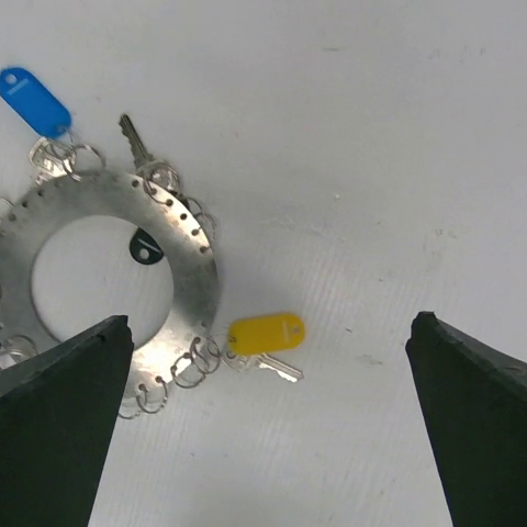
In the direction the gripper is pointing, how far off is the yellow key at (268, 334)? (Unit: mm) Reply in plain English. 74 mm more.
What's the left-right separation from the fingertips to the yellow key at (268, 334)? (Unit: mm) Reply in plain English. Close to 2 mm to the left.
